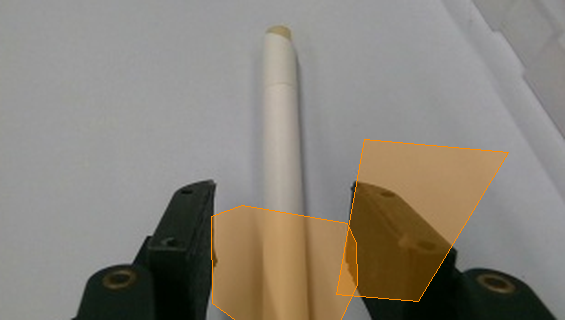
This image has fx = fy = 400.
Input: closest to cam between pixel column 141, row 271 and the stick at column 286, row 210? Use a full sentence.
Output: Looking at pixel column 141, row 271 and the stick at column 286, row 210, the camera sits closer to pixel column 141, row 271.
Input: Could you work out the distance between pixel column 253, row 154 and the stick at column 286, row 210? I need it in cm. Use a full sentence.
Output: The straight-line distance between pixel column 253, row 154 and the stick at column 286, row 210 is 2.7cm.
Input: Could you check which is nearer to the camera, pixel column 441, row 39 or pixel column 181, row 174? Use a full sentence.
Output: In this photo, of pixel column 441, row 39 and pixel column 181, row 174, the one closer to the camera is pixel column 181, row 174.
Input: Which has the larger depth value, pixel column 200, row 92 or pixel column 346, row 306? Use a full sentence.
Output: When pixel column 200, row 92 and pixel column 346, row 306 are compared by camera distance, the farther is pixel column 200, row 92.
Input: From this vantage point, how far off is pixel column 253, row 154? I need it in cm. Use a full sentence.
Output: Pixel column 253, row 154 appears at a camera distance of 13.9cm.
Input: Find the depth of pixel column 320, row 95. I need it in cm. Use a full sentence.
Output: From where the picture was taken, pixel column 320, row 95 is about 15.0cm away.
